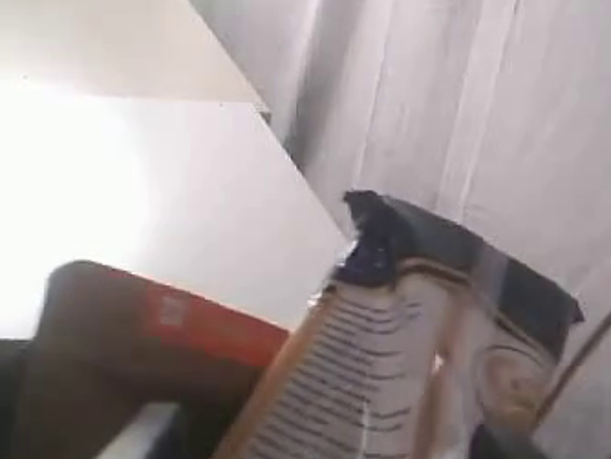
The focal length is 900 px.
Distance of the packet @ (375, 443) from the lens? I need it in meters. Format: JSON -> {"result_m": 0.236}
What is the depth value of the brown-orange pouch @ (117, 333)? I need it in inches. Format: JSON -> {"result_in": 9.3}
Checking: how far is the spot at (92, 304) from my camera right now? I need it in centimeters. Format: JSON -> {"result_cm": 23.5}
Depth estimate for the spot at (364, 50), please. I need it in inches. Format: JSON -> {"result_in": 44.6}
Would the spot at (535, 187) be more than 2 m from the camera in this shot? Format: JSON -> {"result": false}
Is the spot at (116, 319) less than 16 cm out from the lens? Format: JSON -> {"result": false}
